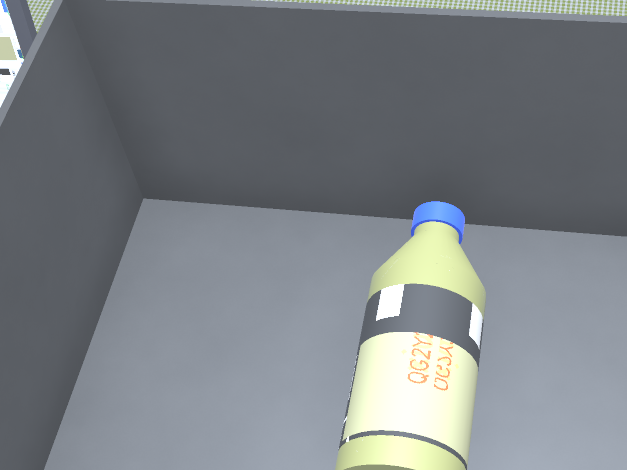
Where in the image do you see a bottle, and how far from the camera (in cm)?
[416,365], 50.9 cm

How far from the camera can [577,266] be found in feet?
1.997

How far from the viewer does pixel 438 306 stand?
53.0 centimetres

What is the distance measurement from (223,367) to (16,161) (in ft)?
0.550

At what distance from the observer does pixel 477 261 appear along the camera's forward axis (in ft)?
2.033

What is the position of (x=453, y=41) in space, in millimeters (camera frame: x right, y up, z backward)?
(70, 97, -520)

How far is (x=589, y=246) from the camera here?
0.616m

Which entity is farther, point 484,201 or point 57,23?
point 484,201

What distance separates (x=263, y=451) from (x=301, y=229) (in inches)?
5.94

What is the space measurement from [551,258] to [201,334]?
0.697 feet

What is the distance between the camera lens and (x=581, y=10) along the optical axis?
6.797 ft

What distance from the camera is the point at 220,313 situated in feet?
2.033

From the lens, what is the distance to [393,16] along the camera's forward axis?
515mm

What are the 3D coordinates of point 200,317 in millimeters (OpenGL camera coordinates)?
(-67, -49, -620)

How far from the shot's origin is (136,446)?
0.573 m

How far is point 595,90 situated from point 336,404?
21.8cm
